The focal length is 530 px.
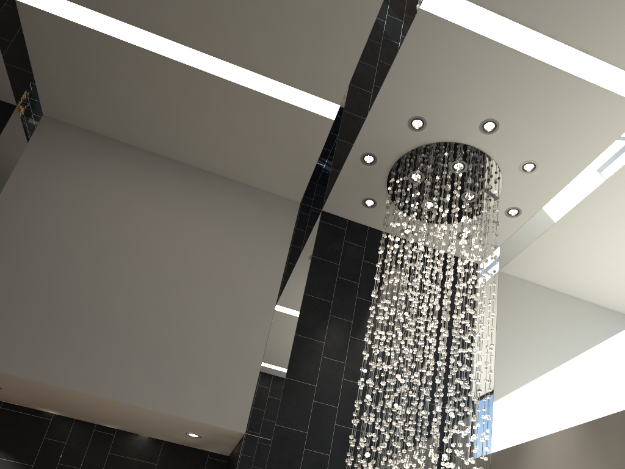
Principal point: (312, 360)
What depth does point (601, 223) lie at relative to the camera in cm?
622

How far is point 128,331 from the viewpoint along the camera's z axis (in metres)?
5.61

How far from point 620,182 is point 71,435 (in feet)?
22.4

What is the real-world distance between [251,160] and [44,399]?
3631 mm

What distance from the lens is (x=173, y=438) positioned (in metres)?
6.40

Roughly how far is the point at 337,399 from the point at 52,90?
4.70 m

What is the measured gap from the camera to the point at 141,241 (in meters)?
6.02

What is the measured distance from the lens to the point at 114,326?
5586 millimetres

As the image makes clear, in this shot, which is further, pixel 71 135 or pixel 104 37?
pixel 71 135

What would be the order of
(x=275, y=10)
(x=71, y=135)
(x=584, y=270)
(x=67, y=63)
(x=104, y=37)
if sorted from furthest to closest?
(x=584, y=270), (x=71, y=135), (x=67, y=63), (x=104, y=37), (x=275, y=10)

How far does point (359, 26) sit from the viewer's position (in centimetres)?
461

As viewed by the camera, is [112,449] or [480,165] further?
[112,449]

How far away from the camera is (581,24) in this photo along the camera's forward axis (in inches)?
168

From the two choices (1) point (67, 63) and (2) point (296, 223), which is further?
(2) point (296, 223)

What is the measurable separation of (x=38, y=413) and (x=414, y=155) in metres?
5.27

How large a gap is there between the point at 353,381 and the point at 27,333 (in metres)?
3.50

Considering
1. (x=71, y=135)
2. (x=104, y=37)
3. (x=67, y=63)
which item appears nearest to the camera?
(x=104, y=37)

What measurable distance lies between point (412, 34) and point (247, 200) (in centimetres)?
277

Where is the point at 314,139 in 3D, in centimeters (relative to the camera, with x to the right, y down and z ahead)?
(2, -246, 584)

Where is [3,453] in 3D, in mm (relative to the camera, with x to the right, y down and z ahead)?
(-3539, 1060, 6037)

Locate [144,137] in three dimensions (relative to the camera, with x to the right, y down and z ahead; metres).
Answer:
(-2.00, -2.66, 6.28)

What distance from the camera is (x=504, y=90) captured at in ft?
16.1

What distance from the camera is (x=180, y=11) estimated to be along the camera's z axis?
15.7 ft
